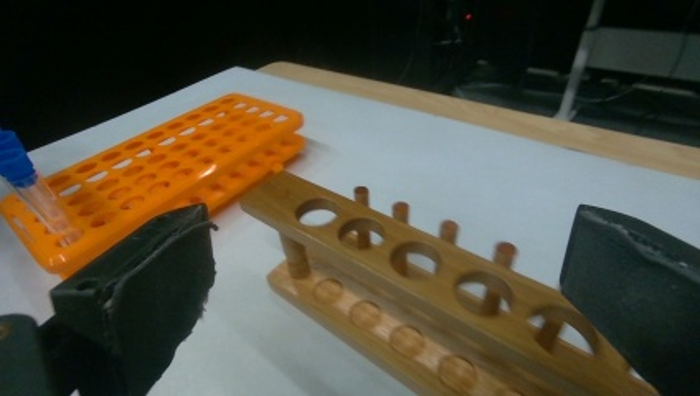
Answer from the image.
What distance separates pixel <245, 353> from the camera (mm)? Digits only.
222

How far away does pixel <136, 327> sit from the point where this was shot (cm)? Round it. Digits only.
6

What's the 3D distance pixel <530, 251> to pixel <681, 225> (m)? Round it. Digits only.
0.12

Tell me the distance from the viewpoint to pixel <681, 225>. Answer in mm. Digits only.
268

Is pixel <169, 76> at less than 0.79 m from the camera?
No.

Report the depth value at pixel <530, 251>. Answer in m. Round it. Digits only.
0.26

